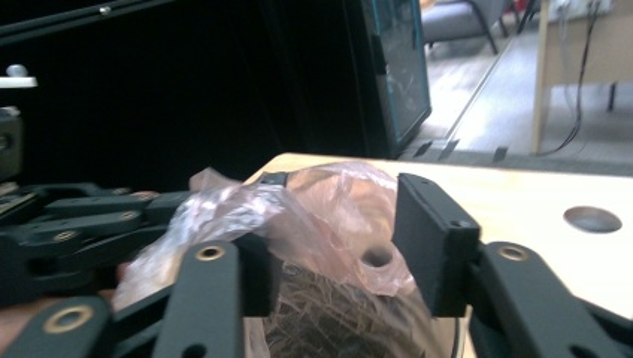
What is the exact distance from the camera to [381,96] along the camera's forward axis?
4.912 feet

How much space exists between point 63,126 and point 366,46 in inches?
44.03

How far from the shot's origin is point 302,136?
64.50 inches

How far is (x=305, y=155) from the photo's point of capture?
27.20 inches

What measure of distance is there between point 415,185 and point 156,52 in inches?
49.17

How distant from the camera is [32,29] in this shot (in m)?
0.84

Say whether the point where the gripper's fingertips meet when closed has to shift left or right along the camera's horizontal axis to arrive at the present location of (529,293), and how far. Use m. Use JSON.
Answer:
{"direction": "right", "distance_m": 0.029}

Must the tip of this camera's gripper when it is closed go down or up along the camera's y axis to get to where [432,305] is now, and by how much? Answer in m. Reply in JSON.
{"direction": "down", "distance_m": 0.024}

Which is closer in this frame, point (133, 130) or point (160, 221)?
point (160, 221)

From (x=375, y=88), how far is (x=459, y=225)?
4.832ft

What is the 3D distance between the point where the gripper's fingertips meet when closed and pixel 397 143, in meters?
1.69

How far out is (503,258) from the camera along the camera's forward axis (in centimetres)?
6.6

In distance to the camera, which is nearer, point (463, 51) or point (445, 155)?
point (445, 155)

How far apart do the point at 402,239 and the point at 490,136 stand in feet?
6.25

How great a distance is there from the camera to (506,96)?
2.09m

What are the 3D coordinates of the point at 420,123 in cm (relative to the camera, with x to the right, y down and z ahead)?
(63.3, -33.7, 196.7)

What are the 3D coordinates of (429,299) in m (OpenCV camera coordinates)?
(0.028, 0.030, 0.080)

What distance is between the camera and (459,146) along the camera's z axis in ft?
5.70

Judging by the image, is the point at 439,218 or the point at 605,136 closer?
the point at 439,218

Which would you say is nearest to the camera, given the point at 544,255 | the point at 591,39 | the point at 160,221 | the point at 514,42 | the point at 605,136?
the point at 160,221

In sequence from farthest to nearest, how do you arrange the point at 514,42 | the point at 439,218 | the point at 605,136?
1. the point at 514,42
2. the point at 605,136
3. the point at 439,218

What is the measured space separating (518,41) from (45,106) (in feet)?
11.38

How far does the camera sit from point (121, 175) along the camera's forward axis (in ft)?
3.46

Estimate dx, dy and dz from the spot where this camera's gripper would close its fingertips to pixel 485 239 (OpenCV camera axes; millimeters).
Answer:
(188, 64, 262)

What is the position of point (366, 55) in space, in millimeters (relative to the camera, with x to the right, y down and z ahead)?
(218, -529, 1396)

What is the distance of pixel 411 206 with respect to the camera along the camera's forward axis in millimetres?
90

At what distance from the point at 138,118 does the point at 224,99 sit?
14.66 inches
